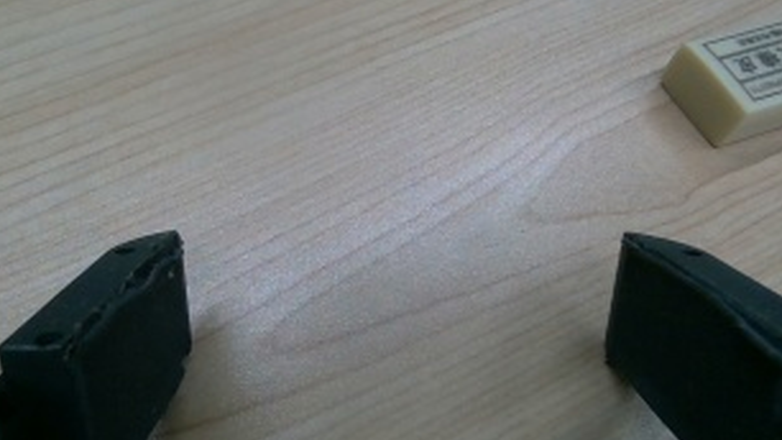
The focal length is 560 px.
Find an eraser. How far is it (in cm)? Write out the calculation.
Position in the image: (765, 78)
Opposite edges: (749, 29), (780, 127)
Size in pixels = sqrt((780 - 749)^2 + (127 - 29)^2) = 103 px
Physical size: about 2.3 cm
Distance from the camera = focal length * physical size / size in pixels = 560 * 2.3 / 103 = 12.5 cm
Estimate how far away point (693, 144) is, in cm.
12.6
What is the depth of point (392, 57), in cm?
13.9
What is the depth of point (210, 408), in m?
0.10
